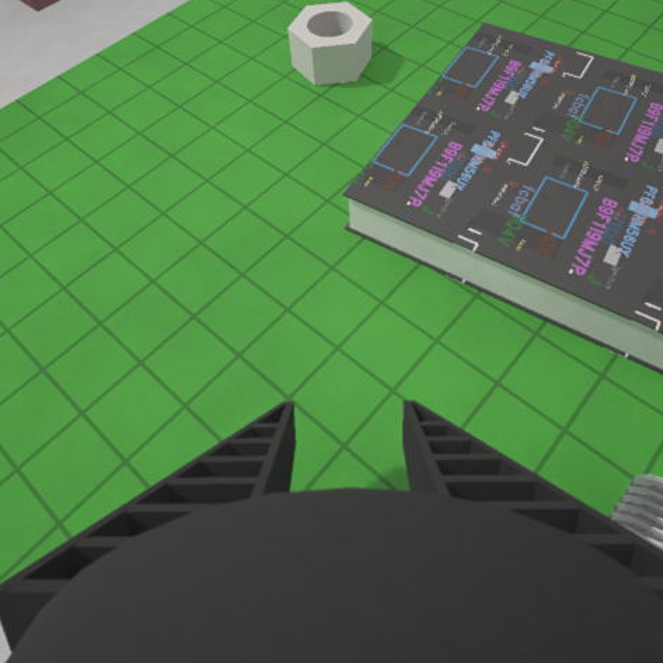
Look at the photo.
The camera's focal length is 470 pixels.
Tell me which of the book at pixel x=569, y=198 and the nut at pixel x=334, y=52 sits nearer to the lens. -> The book
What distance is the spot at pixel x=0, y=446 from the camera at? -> 0.169 metres
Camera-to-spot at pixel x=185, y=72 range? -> 0.270 metres
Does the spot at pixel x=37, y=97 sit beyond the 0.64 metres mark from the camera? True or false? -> False
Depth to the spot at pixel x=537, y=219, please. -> 0.178 metres
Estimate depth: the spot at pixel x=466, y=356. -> 0.175 metres
